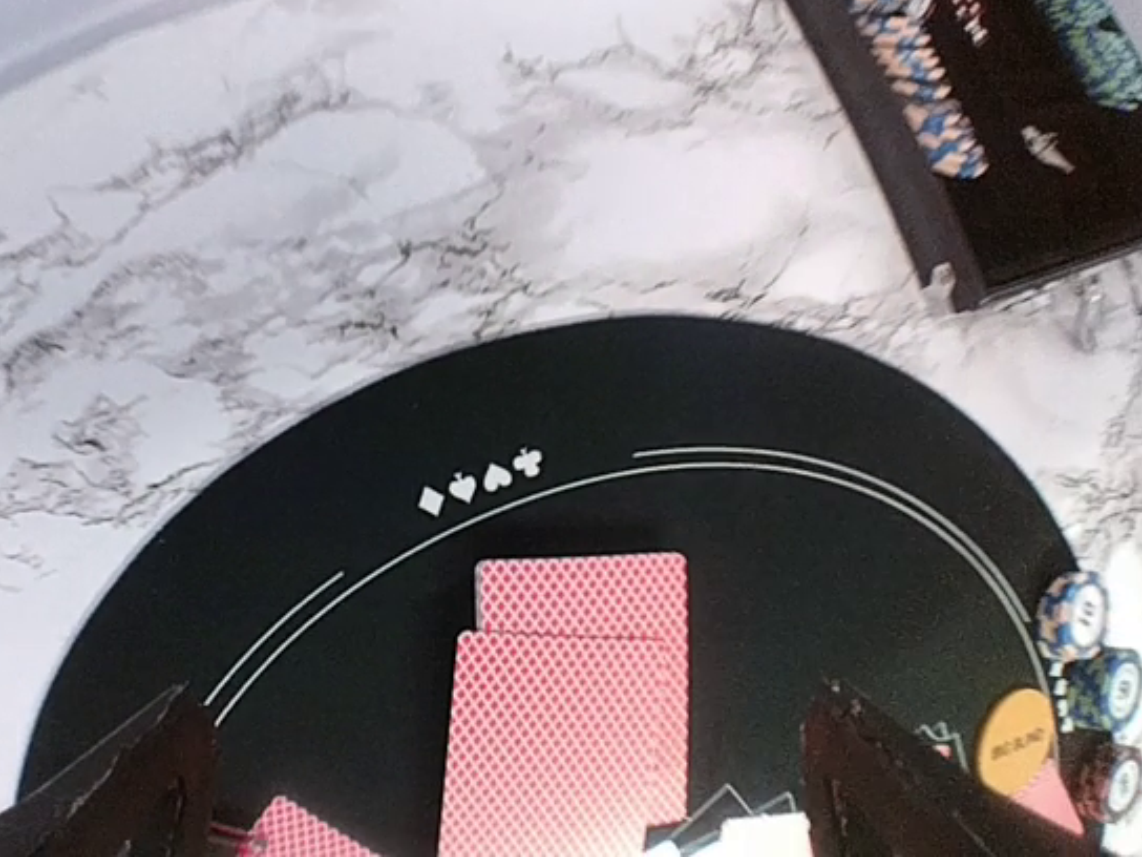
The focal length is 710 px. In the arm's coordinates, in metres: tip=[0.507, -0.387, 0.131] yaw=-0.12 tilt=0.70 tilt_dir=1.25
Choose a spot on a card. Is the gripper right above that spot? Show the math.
Card: pixel (551, 711)
Going straight down, the gripper lands at: (445, 636)
Gap right in the image ≈ 0.030 m
Gap up in the image ≈ -0.022 m
Image right, in the arm's axes = (cos(yaw), sin(yaw)) = (cos(-0.12), sin(-0.12)) = (0.993, -0.120)
Image up, in the arm's axes = (-sin(yaw), cos(yaw)) = (0.120, 0.993)
Move = gap right × image right + gap up × image up = 0.030 × (0.993, -0.120) + (-0.022) × (0.120, 0.993) = (0.027, -0.025) m
Target = tip + move = (0.507, -0.387) + (0.027, -0.025) = (0.534, -0.412) m
Distance to move = √(0.027² + (-0.025)²) = 0.037 m
Lined up (within 0.02 m)? 0.037 ≥ 0.02, so no
